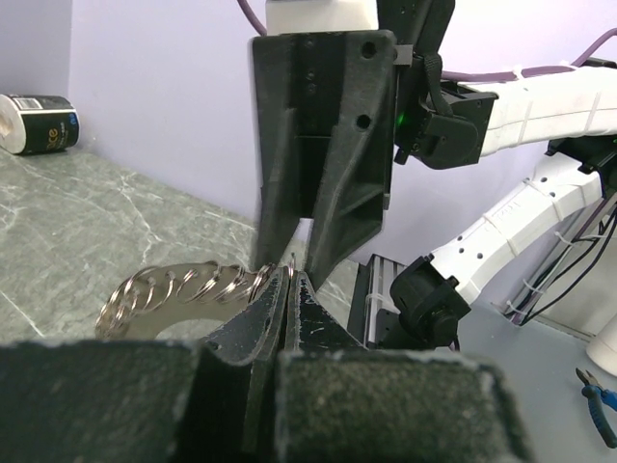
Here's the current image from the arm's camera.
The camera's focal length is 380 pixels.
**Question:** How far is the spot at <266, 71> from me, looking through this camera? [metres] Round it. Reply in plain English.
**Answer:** Approximately 0.18 metres.

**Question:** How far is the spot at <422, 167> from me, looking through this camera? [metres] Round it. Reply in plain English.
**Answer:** Approximately 0.70 metres.

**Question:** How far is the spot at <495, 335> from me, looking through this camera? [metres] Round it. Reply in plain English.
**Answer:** Approximately 0.67 metres.

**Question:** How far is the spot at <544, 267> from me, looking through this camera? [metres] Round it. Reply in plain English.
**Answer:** Approximately 0.69 metres.

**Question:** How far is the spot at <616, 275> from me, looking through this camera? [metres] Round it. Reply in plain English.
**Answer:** Approximately 0.78 metres.

